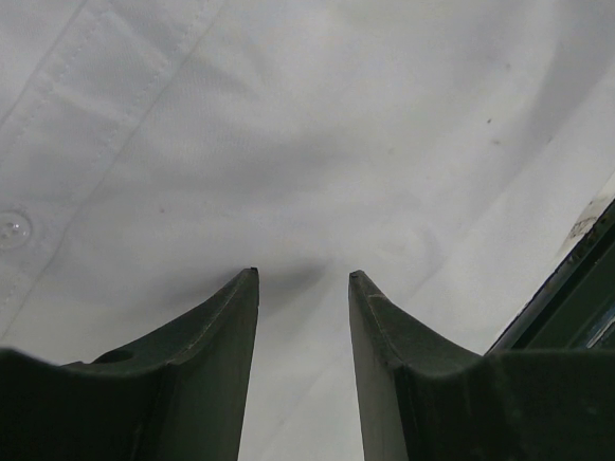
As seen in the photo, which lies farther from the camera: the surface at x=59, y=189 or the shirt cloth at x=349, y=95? That's the shirt cloth at x=349, y=95.
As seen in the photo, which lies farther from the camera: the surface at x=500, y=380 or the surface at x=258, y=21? That's the surface at x=258, y=21.
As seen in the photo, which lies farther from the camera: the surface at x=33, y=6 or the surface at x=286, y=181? That's the surface at x=286, y=181.
